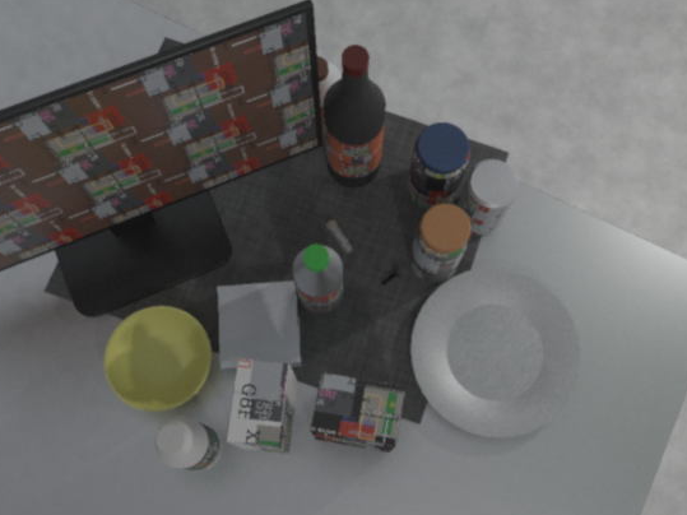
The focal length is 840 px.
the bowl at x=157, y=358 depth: 112cm.
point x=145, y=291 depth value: 114cm.
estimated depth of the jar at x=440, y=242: 101cm.
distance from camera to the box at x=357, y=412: 94cm.
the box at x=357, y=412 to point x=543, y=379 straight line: 30cm.
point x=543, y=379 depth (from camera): 110cm.
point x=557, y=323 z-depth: 112cm.
